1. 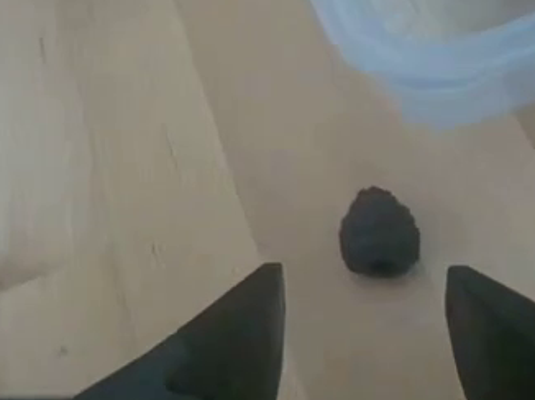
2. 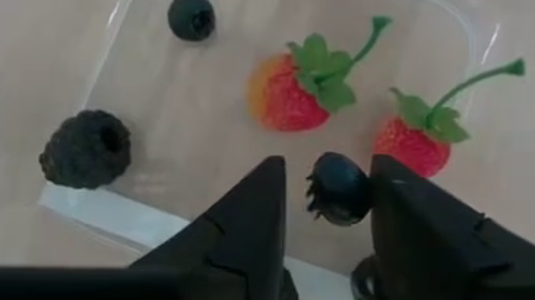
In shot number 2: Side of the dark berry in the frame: left.
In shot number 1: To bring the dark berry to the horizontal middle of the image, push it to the left.
